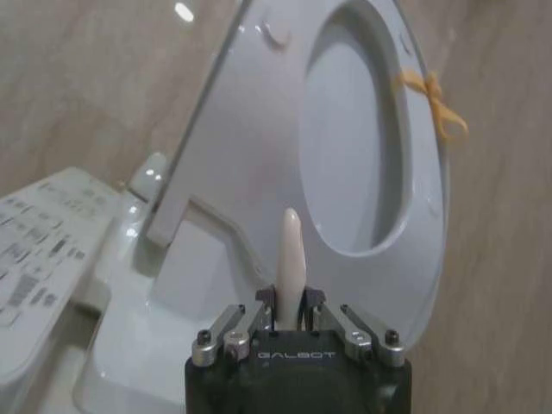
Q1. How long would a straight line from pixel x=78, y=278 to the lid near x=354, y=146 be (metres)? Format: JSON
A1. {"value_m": 0.374}

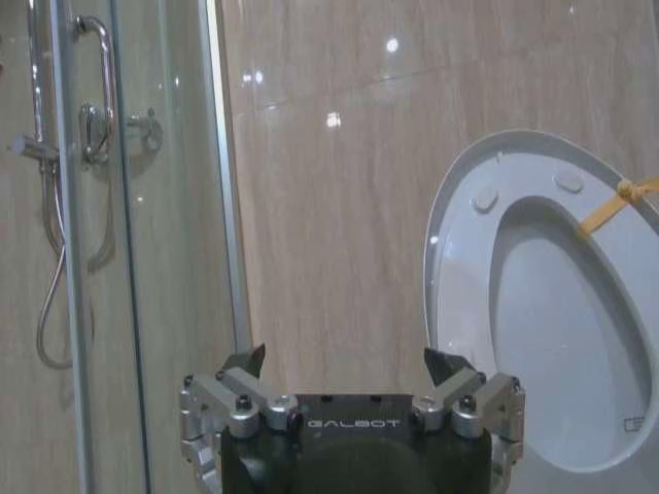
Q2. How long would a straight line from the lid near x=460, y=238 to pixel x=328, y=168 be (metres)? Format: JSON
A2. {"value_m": 0.405}

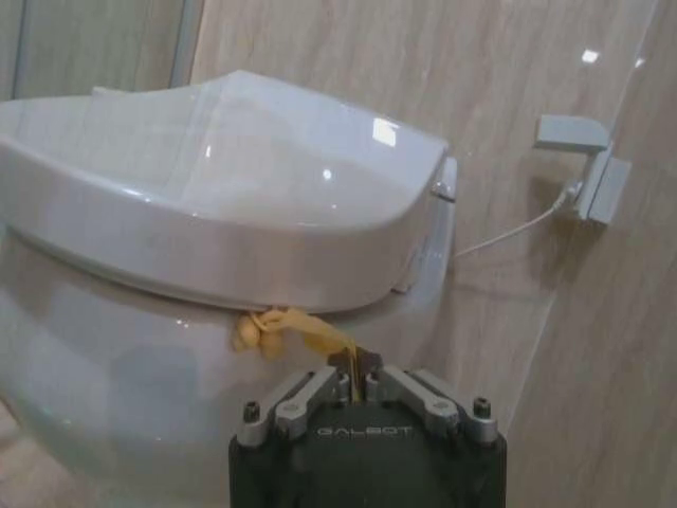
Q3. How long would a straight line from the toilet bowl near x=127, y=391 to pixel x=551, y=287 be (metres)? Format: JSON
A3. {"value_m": 0.701}

